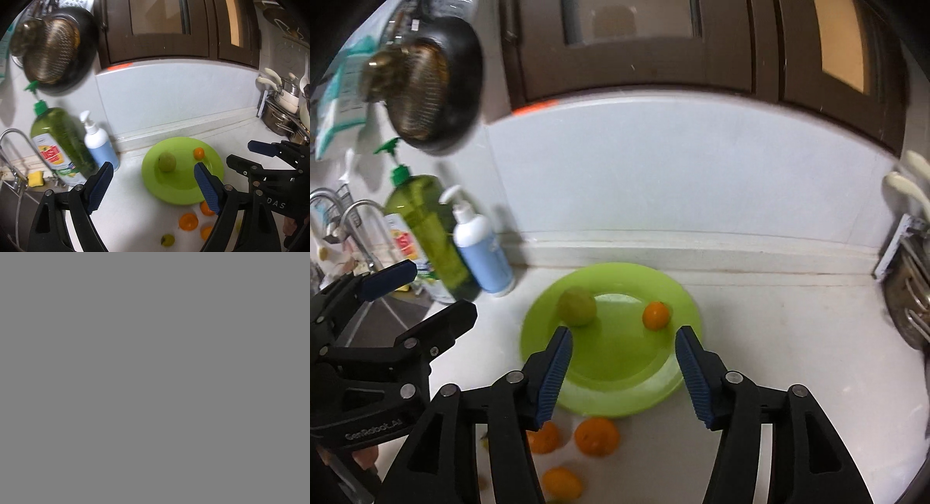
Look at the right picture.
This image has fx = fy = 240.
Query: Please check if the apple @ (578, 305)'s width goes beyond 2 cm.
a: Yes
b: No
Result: a
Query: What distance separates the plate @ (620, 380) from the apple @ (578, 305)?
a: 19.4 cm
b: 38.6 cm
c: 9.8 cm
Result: c
